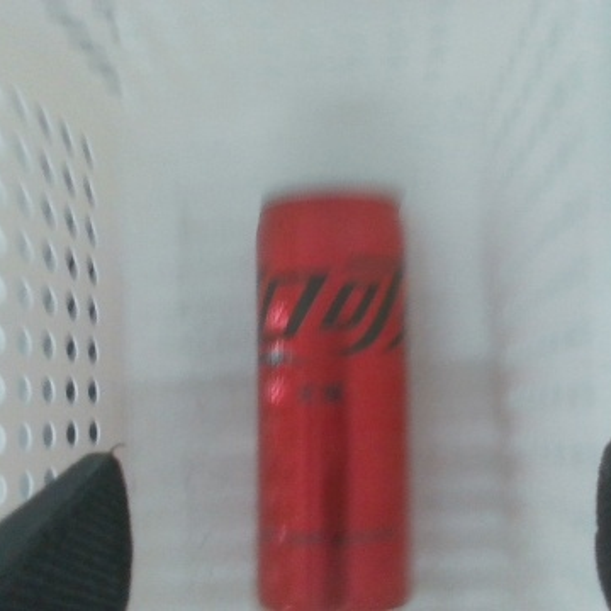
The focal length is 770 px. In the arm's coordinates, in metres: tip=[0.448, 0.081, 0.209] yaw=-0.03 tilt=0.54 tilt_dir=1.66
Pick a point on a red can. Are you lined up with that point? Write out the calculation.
Red can: pixel (331, 287)
Where the gripper would land: (386, 457)
Gap right in the picture ≈ -0.015 m
Gap up in the picture ≈ 0.054 m
Picture right, in the arm's axes = (cos(yaw), sin(yaw)) = (cos(-0.03), sin(-0.03)) = (1.000, -0.030)
Picture up, in the arm's axes = (-sin(yaw), cos(yaw)) = (0.030, 1.000)
Move = gap right * picture right + gap up * picture up = -0.015 * (1.000, -0.030) + 0.054 * (0.030, 1.000) = (-0.013, 0.054) m
New position = tip + move = (0.448, 0.081) + (-0.013, 0.054) = (0.435, 0.135) m
Distance to move = sqrt((-0.013)^2 + 0.054^2) = 0.056 m
Lined up (within 0.02 m)? 0.056 >= 0.02, so no
